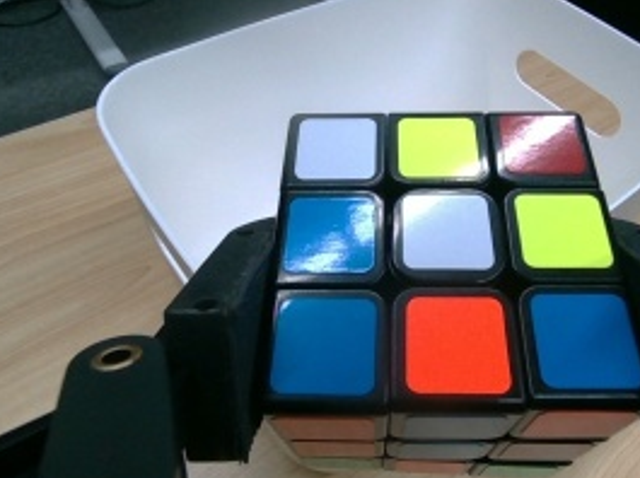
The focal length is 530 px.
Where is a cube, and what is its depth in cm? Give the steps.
Position in the image: (457, 257)
Opposite edges: (269, 294), (621, 294)
Span in the image = 621 - 269 = 352 px
True span ≈ 4.9 cm
Distance from the camera = focal length * true span / span in the image = 530 * 4.9 / 352 = 7.4 cm
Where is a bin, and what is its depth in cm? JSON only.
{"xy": [223, 117], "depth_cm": 27.8}
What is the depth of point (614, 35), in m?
0.292
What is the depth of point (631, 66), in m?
0.292
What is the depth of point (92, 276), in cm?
33.0
